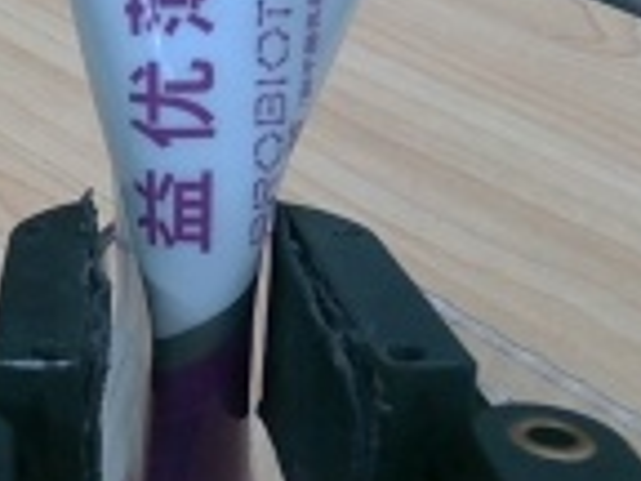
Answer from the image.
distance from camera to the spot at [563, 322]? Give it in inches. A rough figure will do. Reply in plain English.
The distance from the camera to the spot at [563, 322] is 11 inches.
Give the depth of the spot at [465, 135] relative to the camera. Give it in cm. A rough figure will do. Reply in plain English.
The estimated depth of the spot at [465, 135] from the camera is 31 centimetres.
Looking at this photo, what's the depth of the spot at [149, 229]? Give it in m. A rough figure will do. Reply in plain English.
In this image, the depth of the spot at [149, 229] is roughly 0.08 metres.
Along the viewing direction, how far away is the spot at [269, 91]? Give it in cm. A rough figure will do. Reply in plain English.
The distance between the lens and the spot at [269, 91] is 8 centimetres.
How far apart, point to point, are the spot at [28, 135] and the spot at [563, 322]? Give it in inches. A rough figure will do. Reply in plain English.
distance from the spot at [28, 135] to the spot at [563, 322] is roughly 6 inches
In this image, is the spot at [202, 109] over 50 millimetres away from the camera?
Yep
